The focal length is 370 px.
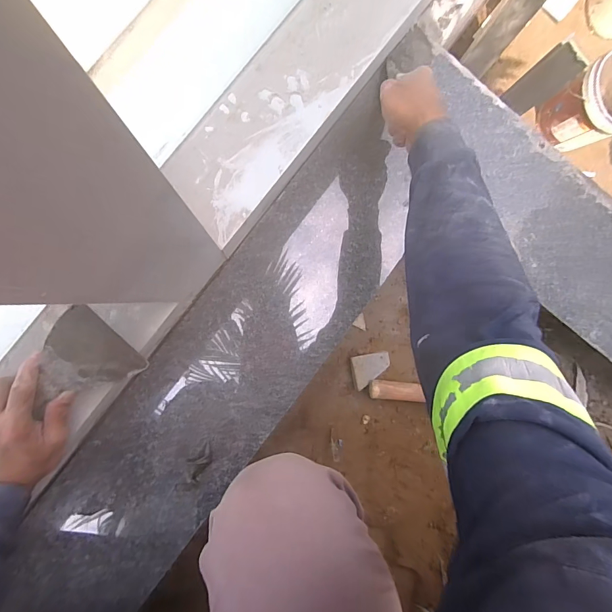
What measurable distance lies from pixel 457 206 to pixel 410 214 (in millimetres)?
51

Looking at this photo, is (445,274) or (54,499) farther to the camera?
(54,499)

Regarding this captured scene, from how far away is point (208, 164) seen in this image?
1.458 ft

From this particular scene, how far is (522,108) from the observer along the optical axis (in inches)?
44.37

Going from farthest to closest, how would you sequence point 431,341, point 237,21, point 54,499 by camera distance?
point 237,21, point 54,499, point 431,341

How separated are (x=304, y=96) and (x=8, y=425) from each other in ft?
1.609

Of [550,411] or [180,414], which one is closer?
[550,411]

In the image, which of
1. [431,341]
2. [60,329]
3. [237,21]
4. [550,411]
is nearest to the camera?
[550,411]

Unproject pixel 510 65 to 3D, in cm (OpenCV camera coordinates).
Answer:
(95.1, -111.9, 169.2)

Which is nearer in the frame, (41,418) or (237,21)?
(41,418)

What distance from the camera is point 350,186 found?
546 mm

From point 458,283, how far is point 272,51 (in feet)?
1.220

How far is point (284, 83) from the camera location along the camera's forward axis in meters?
0.457

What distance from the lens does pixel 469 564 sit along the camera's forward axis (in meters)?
0.195

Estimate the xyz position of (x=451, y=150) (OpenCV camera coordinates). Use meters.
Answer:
(0.144, -0.153, 0.359)

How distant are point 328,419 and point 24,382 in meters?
0.437

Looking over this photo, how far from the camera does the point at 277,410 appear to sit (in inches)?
20.82

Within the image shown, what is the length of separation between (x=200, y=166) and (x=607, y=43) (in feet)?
7.925

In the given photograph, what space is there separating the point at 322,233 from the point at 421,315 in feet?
0.790

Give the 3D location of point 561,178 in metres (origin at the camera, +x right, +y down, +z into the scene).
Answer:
(0.408, -0.204, 0.583)

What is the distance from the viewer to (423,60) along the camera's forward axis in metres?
0.563

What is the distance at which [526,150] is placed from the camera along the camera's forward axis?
22.66 inches

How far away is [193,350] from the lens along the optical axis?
516mm
